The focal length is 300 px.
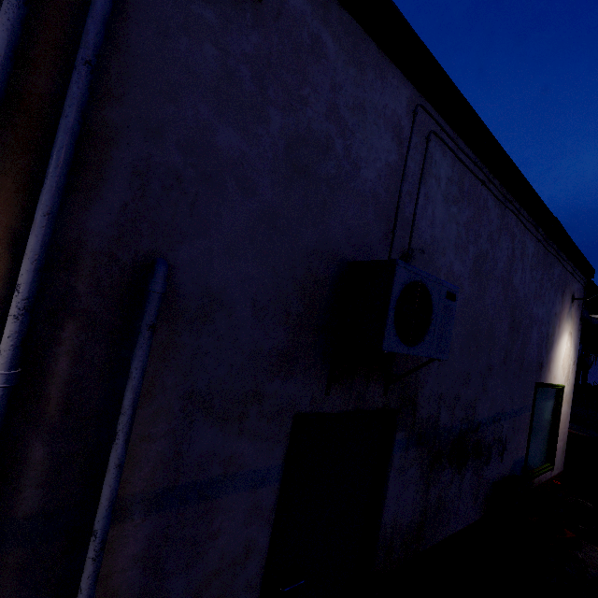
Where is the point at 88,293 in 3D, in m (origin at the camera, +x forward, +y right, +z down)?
(1.21, -0.85, -0.02)

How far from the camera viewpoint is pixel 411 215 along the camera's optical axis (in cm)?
249

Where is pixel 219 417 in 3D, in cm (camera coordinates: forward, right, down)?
(158, -42, 63)

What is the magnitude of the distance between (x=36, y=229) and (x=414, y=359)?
263cm

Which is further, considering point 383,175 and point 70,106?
point 383,175

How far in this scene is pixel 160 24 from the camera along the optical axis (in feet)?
4.29

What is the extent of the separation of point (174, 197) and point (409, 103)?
6.83ft

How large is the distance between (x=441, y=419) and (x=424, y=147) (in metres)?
2.57

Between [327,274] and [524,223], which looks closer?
[327,274]

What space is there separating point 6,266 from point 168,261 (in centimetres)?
55

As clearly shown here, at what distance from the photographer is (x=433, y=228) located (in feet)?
8.86

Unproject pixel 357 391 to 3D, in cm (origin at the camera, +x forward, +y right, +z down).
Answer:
(222, 43, 68)

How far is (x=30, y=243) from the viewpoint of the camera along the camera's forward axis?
1.01 m

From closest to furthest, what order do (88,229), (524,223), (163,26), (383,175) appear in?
(88,229) → (163,26) → (383,175) → (524,223)

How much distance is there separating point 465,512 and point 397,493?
1588mm

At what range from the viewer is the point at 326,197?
1932mm

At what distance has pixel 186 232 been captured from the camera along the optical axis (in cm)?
143

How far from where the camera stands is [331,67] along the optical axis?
1.89 meters

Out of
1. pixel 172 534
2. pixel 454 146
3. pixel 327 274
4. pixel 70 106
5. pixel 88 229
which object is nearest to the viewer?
pixel 70 106

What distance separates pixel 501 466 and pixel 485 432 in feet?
2.90

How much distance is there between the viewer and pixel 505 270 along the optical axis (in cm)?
374

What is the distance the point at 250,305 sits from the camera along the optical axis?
165 cm

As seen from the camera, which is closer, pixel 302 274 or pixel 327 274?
pixel 302 274
